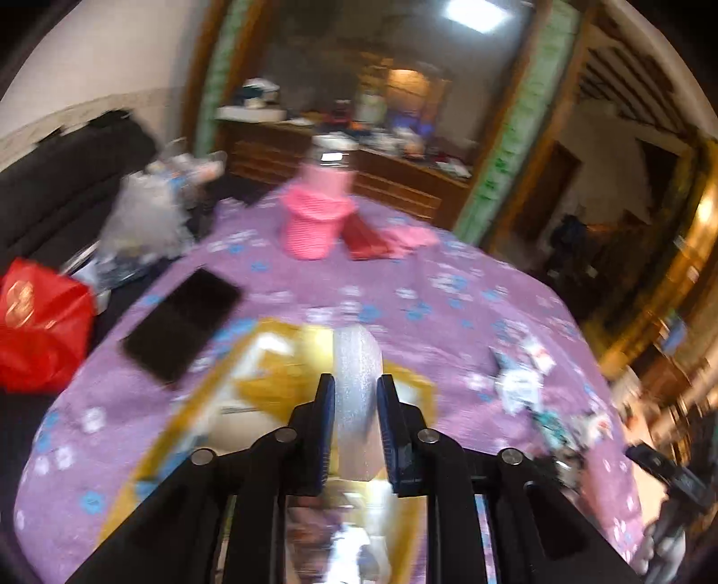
<question>How far does the surface at <365, 438> lie from the point of view of this shot? Measure in millimeters. Answer in JSON.</question>
<answer>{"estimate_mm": 109}</answer>
<question>Less than 140 mm between the lens and the point seen at <358, 395>? Answer in JSON.</question>
<answer>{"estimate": true}</answer>
<question>What's the distance to the surface at <327, 526> from the camera position? Measure in millimeters. Answer in JSON.</question>
<answer>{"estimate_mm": 140}</answer>
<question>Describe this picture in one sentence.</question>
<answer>A black two-fingered gripper reaches over a table with a floral purple cloth, where a yellow-rimmed tray, a dark flat rectangular object, a pink container and some crumpled packets are lying, with a large mirror behind.</answer>
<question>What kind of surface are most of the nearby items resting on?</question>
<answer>A table with a purple floral cloth</answer>
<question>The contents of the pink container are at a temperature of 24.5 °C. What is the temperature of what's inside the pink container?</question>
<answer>24.5 °C</answer>
<question>If you stretched a string from the surface at <237, 331> straight to the point seen at <358, 395>, how long would it be? Measure in millimeters. Answer in JSON.</question>
<answer>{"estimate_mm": 210}</answer>
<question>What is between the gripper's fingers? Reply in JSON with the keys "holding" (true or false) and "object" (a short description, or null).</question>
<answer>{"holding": true, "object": "whitish oblong item"}</answer>
